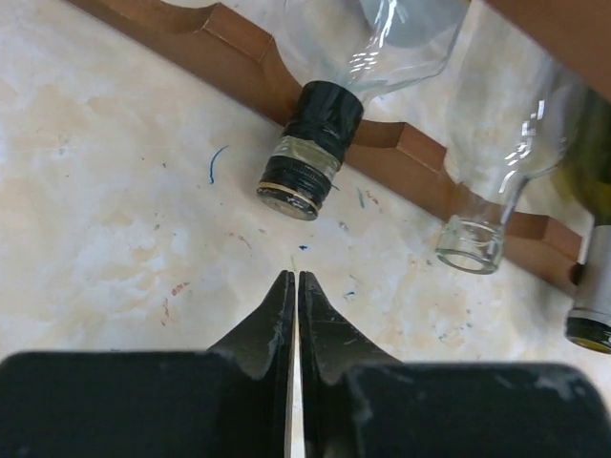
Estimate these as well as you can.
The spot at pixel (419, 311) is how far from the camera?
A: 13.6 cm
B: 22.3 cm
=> B
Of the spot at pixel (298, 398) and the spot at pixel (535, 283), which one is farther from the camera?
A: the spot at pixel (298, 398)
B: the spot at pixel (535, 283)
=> B
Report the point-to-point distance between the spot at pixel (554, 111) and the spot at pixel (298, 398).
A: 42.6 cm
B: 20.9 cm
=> B
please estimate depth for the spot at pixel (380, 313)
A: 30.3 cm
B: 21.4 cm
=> B
